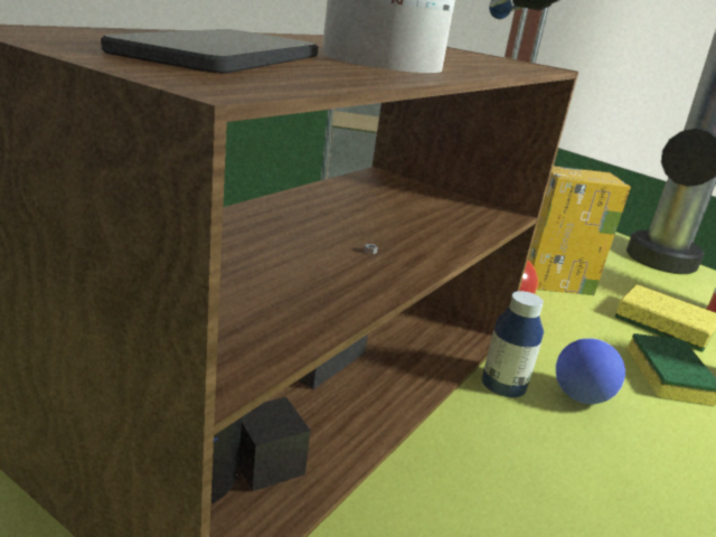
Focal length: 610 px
> what is distance between the sponge located at (674,369) and the point at (546,309)
Round it. Reply in plain English.
The distance from the sponge located at (674,369) to the point at (546,309) is 19cm.
> Determine whether the ball located at (590,370) is positioned farther from the camera than the box located at (576,229). Yes or no?
no
> Camera distance of the sponge located at (674,369)? Round it. Reply in plain English.
Measured from the camera, the sponge located at (674,369) is 67cm away.
> Of the point at (434,498) and the point at (57,484), which sits deeper in the scene? Reply in plain English.
In this photo, of the point at (434,498) and the point at (57,484), the more distant one is the point at (434,498).
> How much distance separates the camera from the point at (330,84)? Round it. Reply in plain English.
From where the picture was taken, the point at (330,84) is about 31cm away.
> How far off is the point at (85,266) from whoever took this picture? Round it. Reply in plain English.
The range from the camera to the point at (85,266) is 31cm.
> How much is the distance from the point at (57,484) to the ball located at (590,370)? Round it. Reply in plain English.
Straight-line distance, the point at (57,484) to the ball located at (590,370): 47cm.
> The point at (589,404) or the point at (483,324), which one's closer? Reply in plain English.
Of the point at (483,324) and the point at (589,404), the lower depth value goes to the point at (589,404).
